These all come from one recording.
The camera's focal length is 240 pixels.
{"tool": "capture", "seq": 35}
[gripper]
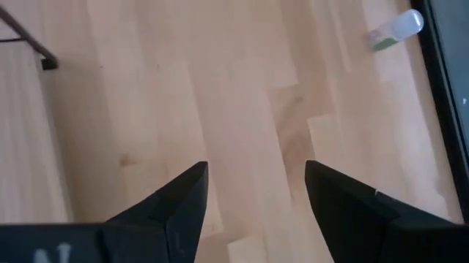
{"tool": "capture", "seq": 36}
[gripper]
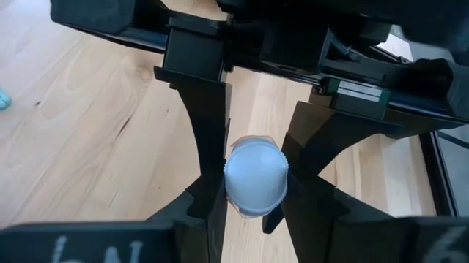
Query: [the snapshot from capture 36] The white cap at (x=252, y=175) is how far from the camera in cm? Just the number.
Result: 9.0
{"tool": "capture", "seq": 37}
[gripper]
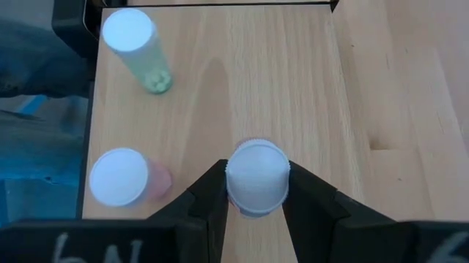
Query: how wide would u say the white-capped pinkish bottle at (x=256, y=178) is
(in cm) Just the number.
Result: 2.4
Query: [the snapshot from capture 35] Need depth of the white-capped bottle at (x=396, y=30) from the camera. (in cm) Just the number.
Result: 31.8
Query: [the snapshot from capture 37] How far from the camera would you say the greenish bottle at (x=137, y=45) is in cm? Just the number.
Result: 12.2
